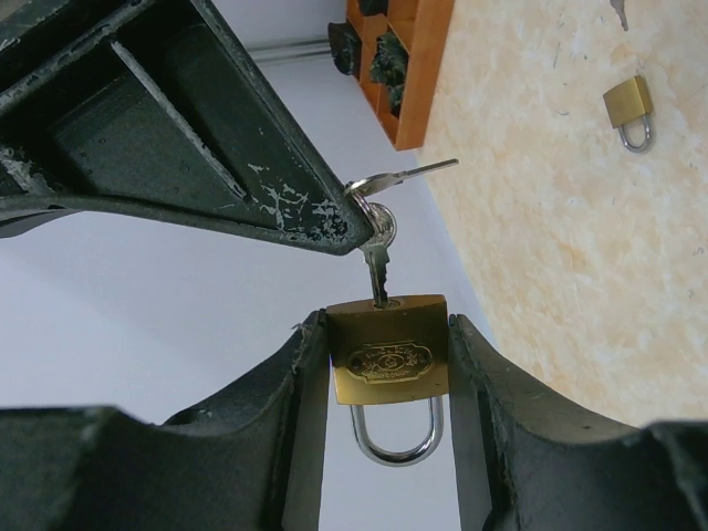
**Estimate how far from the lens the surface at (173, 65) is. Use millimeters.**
125

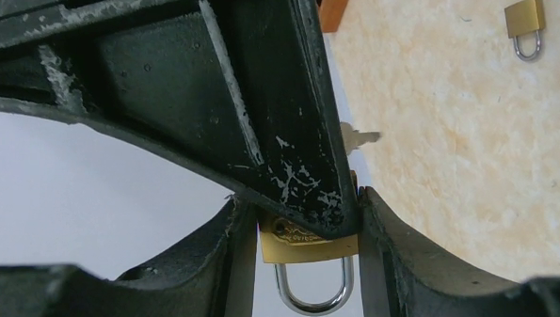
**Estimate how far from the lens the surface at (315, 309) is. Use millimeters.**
160

